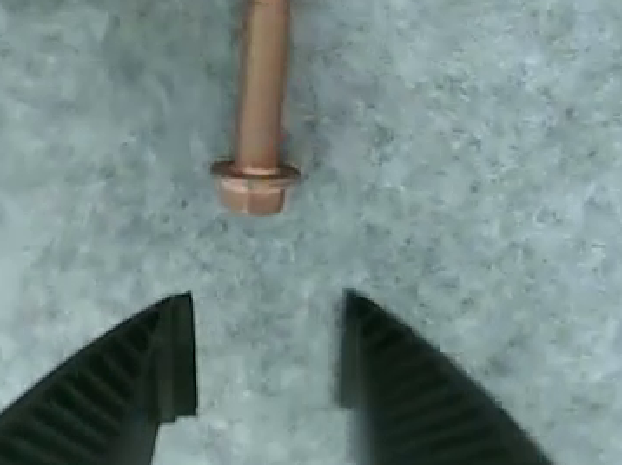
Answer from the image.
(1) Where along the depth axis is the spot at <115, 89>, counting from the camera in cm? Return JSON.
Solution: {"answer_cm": 17.7}
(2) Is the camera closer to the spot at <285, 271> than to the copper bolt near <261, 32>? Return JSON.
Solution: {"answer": false}
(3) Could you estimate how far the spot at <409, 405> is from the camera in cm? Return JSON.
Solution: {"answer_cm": 10.6}
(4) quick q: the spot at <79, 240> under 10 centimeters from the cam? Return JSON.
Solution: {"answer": false}
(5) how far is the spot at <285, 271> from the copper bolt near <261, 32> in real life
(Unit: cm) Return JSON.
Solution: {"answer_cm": 6.1}
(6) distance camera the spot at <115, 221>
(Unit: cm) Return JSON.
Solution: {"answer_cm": 18.9}
